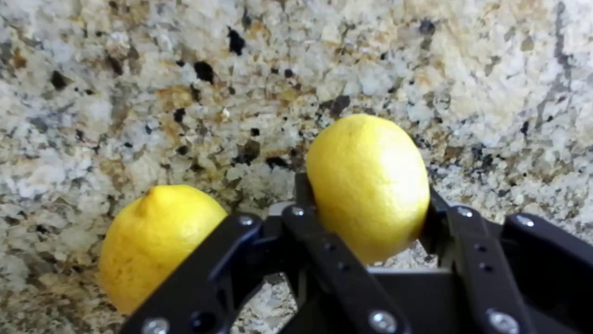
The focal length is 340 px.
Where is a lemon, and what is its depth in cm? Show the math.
Position in the image: (367, 175)
Edge pixels: (351, 115), (389, 256)
Apparent size = √((389 - 351)² + (256 - 115)²) = 146 px
Real size ≈ 6.2 cm
Distance = focal length · real size / apparent size = 340 · 6.2 / 146 = 14.4 cm
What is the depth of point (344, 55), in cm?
17.7
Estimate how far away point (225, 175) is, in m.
0.194
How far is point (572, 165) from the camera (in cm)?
21.5
